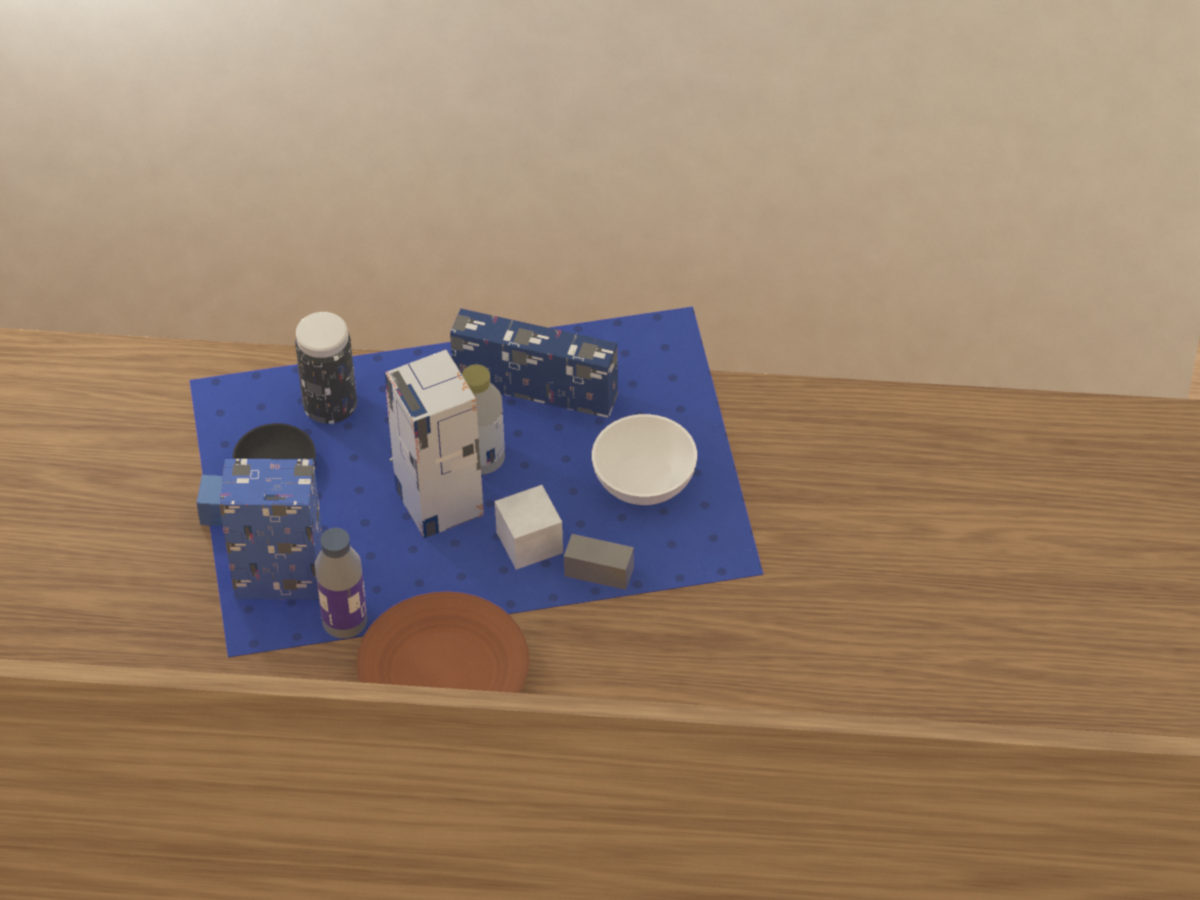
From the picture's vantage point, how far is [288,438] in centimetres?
382.4

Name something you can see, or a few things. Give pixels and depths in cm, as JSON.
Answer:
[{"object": "box", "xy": [538, 361], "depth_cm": 380.6}]

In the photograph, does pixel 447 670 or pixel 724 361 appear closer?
pixel 447 670

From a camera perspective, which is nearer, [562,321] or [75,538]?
[75,538]

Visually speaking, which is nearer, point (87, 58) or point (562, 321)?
point (87, 58)

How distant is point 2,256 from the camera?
4351mm

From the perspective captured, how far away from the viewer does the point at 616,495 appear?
373.9 centimetres

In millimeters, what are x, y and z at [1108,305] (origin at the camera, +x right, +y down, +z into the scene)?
(624, -177, 4236)

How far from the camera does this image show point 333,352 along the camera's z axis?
12.317ft

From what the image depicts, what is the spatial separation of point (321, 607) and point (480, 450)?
10.39 inches

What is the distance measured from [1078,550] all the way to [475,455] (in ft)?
2.161

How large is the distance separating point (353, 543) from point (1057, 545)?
2.499ft

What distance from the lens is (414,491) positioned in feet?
12.147

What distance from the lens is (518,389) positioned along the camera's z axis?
12.647ft

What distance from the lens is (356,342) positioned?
14.502 feet

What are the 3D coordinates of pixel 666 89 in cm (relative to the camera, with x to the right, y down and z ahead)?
(7.7, -41.9, 401.2)

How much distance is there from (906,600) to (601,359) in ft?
1.404

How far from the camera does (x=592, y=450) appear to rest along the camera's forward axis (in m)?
3.762
